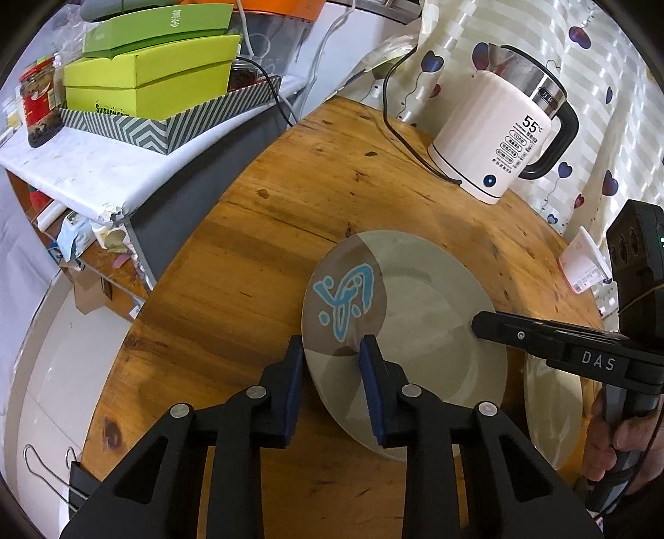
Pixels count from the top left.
Q: Identify the one closer to the camera: pixel (x=385, y=329) or pixel (x=437, y=285).
A: pixel (x=385, y=329)
Q: Need the farther of pixel (x=404, y=270) and pixel (x=311, y=126) from the camera.
A: pixel (x=311, y=126)
Q: Does pixel (x=505, y=409) sit beyond the 30 centimetres mark from the camera? True or false?
A: false
